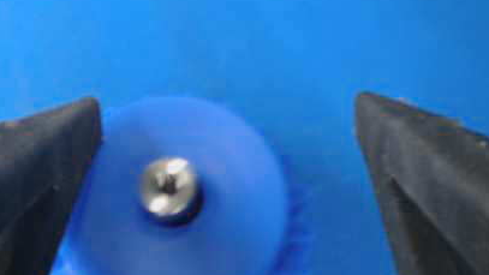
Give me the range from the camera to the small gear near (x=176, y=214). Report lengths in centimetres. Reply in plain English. The small gear near (x=176, y=214) lies at roughly 15.4 cm from the camera.
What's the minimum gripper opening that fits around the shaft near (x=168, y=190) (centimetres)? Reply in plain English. Measured across, the shaft near (x=168, y=190) comes to 1.2 cm.
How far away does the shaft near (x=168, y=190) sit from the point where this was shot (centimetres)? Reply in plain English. From where the picture was taken, the shaft near (x=168, y=190) is about 15.6 cm away.
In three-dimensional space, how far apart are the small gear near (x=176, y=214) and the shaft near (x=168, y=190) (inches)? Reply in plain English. Measured in 3D, the distance from the small gear near (x=176, y=214) to the shaft near (x=168, y=190) is 0.2 in.
